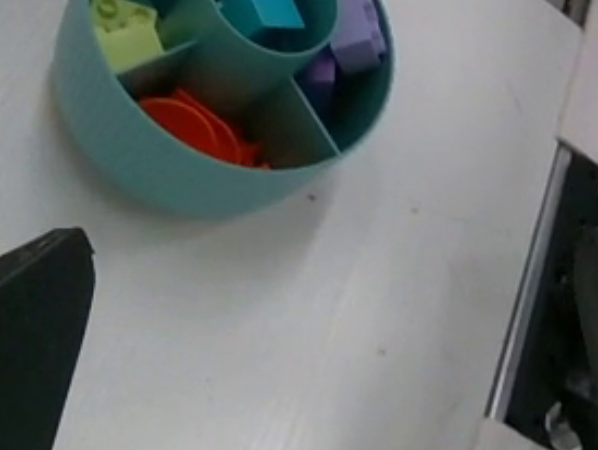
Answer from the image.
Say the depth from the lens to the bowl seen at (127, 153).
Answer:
374 mm from the camera.
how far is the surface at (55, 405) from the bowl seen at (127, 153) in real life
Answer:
Estimated: 246 mm.
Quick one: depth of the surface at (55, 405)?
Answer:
I'd estimate 138 mm.
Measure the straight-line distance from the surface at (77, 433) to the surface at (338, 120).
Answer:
I'd say 188 mm.
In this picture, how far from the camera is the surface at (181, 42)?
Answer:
Depth: 372 mm.
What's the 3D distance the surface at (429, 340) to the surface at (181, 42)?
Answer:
224 mm or so.
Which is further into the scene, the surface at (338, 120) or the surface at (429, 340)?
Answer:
It would be the surface at (429, 340).
